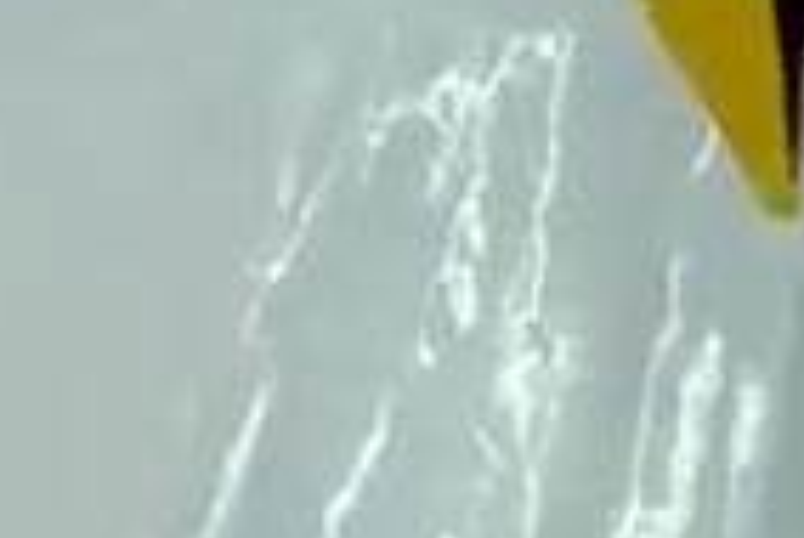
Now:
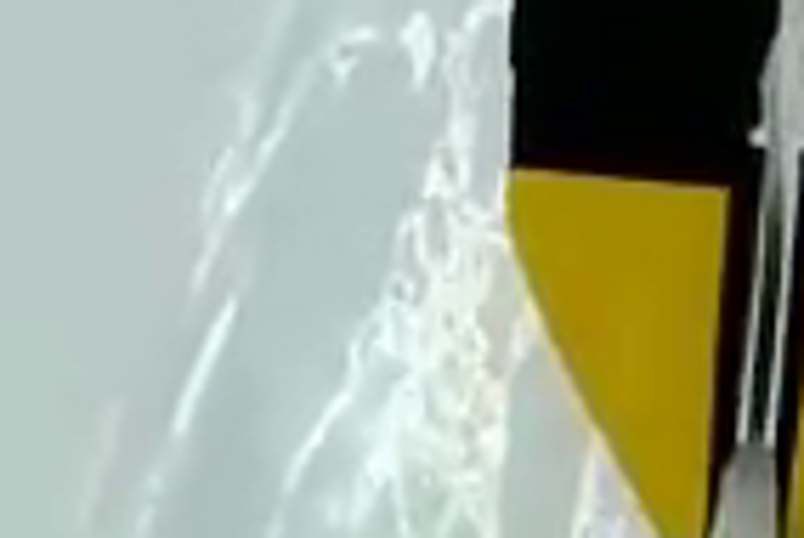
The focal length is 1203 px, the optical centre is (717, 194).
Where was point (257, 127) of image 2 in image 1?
[291, 195]
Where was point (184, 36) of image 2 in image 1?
[217, 116]
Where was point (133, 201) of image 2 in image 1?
[176, 280]
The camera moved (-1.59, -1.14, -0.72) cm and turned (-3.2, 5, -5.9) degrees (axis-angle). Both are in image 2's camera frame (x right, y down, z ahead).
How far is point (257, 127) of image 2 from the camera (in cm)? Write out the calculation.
Match in image 1: (291, 195)
Lens distortion: too large to triangulate
Estimated depth ≈ 29.2 cm
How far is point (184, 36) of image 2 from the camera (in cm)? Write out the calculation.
Match in image 1: (217, 116)
Lens distortion: too large to triangulate
Estimated depth ≈ 31.4 cm
